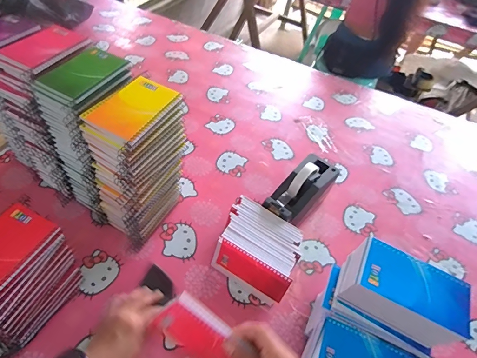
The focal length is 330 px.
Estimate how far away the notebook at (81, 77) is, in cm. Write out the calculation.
Edge pixels: (33, 86), (130, 64)
Physical span ≈ 15.9 cm
Apparent span = √((130 − 33)² + (86 − 64)²) = 99 px
Depth = focal length × physical span / apparent span = 330 × 15.9 / 99 = 53.0 cm
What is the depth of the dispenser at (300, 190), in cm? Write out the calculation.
Edge pixels: (330, 164), (279, 217)
Physical span ≈ 15.6 cm
Apparent span = √((330 − 279)² + (217 − 164)²) = 74 px
Depth = focal length × physical span / apparent span = 330 × 15.6 / 74 = 69.6 cm
